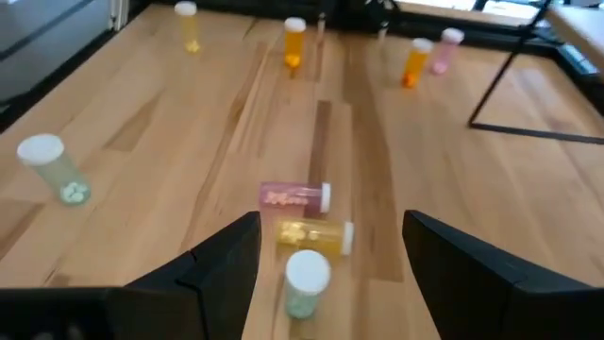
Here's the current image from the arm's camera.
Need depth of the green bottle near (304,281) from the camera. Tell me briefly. It's roughly 0.175 m from the lens.
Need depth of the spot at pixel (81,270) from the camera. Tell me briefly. It's roughly 0.225 m from the lens.
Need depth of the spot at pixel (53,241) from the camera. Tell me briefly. It's roughly 0.238 m from the lens.
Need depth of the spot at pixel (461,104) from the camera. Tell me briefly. It's roughly 0.420 m from the lens.
